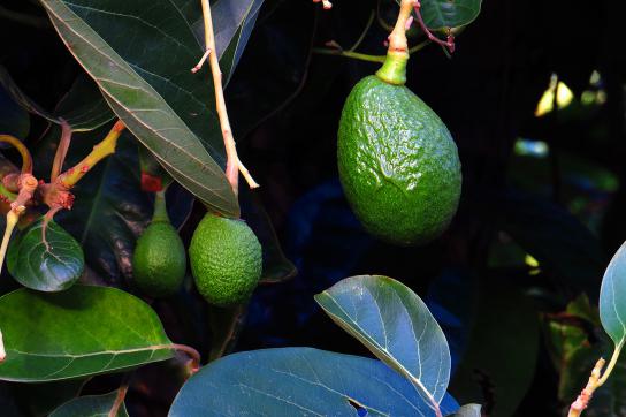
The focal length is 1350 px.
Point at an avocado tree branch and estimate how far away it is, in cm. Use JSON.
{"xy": [92, 157], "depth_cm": 81.3}
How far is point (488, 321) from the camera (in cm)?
116.7
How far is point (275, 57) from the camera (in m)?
0.972
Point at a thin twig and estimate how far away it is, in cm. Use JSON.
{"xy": [61, 151], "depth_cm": 82.6}
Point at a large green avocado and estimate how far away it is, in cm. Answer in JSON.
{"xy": [397, 164], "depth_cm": 82.2}
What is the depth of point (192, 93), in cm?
80.5
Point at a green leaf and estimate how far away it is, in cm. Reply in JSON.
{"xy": [392, 328], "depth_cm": 80.2}
